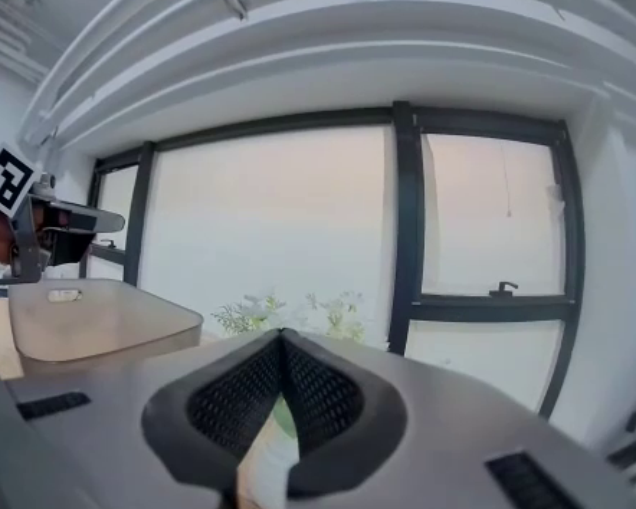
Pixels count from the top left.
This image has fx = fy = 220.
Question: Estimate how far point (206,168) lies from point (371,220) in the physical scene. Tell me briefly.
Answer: Approximately 0.959 metres.

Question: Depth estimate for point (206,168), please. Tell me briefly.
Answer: Roughly 1.091 metres from the viewpoint.

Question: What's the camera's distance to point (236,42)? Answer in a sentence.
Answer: The depth is 0.649 metres.

